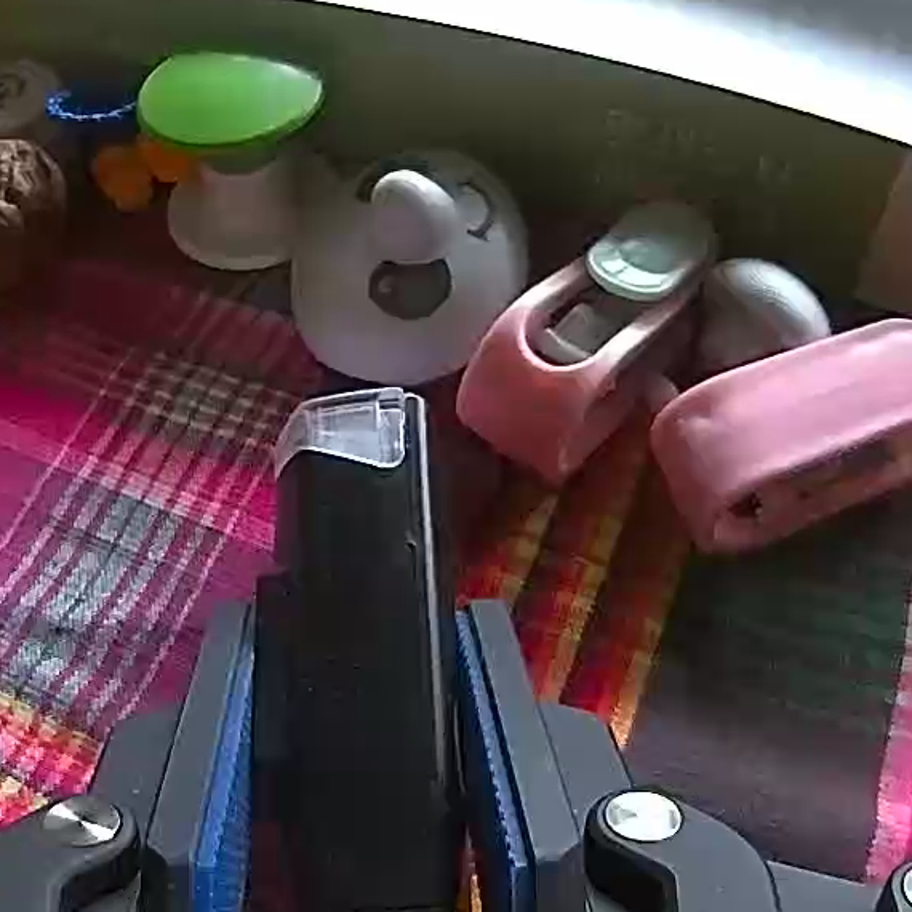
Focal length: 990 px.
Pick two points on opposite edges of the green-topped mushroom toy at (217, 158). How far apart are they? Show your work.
Actual size ~ 3.8 cm
Edge pixels: (198, 259), (238, 55)
Apparent size = sqrt((238 - 198)**2 + (259 - 55)**2) = 208 px
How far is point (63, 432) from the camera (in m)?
0.158
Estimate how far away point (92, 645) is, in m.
0.134
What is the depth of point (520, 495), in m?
0.144
